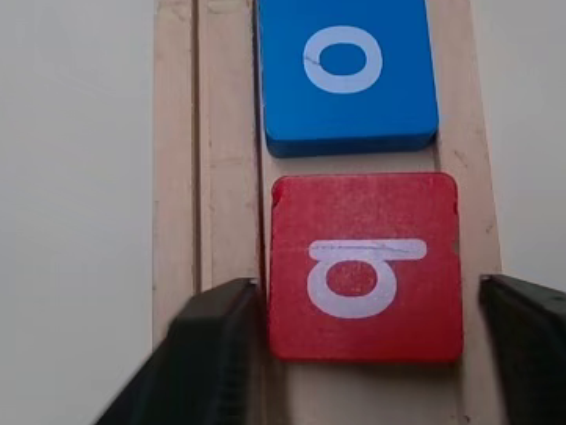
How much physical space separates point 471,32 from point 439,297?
0.168ft

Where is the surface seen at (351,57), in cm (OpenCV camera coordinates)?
(1.2, -2.6, 10.6)

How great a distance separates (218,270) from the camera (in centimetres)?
10.4

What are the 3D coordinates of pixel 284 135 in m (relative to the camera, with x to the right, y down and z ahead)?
(0.000, -0.013, 0.103)

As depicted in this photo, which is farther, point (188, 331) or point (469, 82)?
point (469, 82)

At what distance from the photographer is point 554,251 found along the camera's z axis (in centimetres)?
10.7

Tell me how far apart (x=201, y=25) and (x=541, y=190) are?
6.9 cm

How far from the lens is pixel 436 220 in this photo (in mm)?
97

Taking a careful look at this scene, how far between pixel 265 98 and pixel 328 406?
5.2 cm

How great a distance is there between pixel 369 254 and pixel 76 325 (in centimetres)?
5.2

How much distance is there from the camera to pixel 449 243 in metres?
0.096

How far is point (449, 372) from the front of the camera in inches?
3.87

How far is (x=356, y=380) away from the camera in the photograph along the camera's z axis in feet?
0.324

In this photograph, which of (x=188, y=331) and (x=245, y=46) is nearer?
(x=188, y=331)

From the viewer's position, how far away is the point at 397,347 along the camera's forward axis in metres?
0.091

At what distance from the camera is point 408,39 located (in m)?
0.107

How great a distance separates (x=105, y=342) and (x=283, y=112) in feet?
0.162

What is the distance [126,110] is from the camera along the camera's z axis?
117 millimetres

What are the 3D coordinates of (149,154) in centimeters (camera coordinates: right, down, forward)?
(-2.4, -1.0, 11.4)

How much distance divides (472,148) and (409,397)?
0.044m
